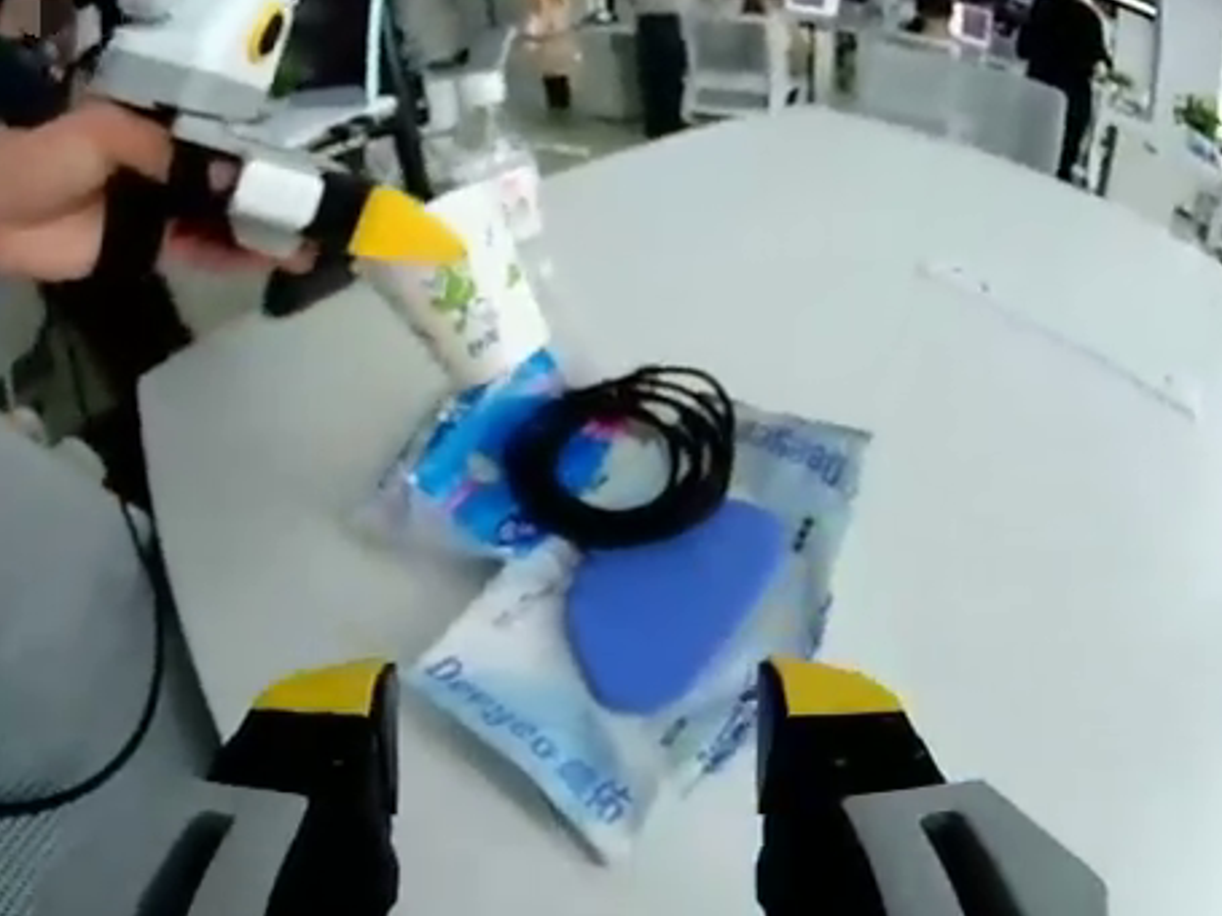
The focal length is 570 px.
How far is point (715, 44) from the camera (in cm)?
217.5
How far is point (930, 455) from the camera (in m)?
0.262
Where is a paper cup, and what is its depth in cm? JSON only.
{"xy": [474, 312], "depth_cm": 24.2}
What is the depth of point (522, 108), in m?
4.191
